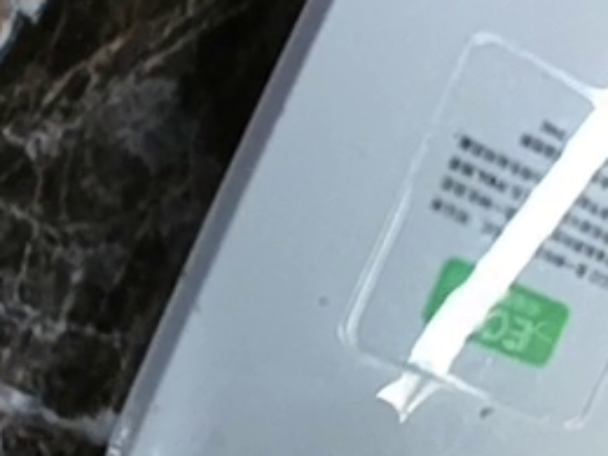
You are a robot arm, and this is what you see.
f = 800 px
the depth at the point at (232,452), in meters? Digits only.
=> 0.069
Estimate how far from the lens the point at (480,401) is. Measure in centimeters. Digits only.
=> 7.3
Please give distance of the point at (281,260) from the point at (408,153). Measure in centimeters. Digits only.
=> 1.4
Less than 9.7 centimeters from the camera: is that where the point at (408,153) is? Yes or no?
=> yes
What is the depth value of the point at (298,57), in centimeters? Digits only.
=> 6.9
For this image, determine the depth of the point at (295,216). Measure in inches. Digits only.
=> 2.7
